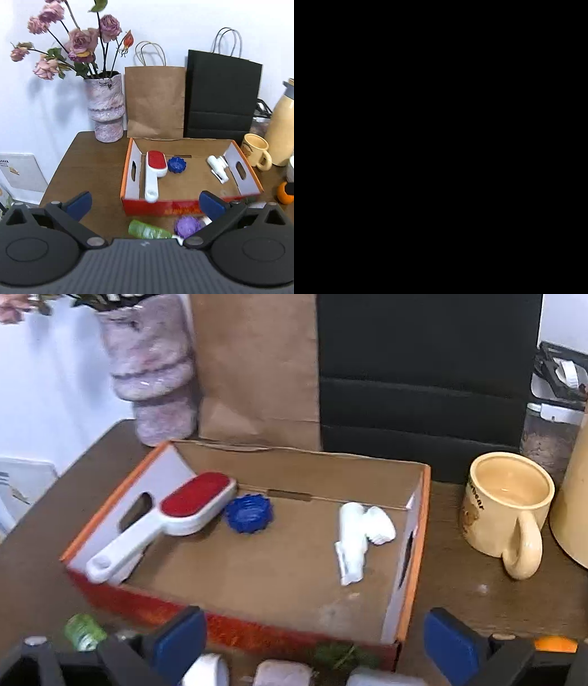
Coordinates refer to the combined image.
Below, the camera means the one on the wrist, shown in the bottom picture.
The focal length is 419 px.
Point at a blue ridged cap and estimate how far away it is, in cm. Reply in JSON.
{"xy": [249, 514], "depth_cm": 47.6}
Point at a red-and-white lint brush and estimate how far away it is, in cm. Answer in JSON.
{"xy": [169, 518], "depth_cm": 42.3}
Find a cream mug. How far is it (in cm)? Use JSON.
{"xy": [509, 506], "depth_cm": 38.0}
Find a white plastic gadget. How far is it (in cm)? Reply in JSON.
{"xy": [357, 540], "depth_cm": 42.9}
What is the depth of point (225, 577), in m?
0.436
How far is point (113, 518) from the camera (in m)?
0.429
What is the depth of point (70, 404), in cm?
79.6
